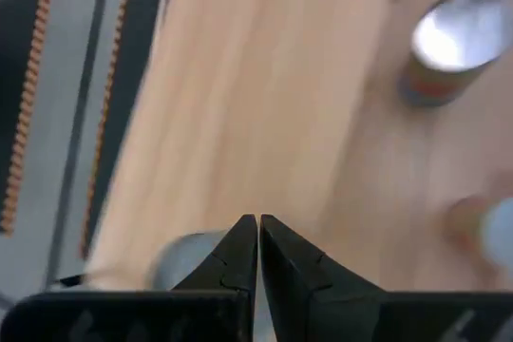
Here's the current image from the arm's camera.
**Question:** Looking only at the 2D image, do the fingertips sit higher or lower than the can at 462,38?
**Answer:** lower

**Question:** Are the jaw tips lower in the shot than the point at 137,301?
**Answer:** no

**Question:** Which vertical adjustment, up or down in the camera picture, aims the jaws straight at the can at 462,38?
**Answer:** up

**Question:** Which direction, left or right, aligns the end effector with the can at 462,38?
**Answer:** right

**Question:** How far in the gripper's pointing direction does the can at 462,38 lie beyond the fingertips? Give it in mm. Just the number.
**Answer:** 178

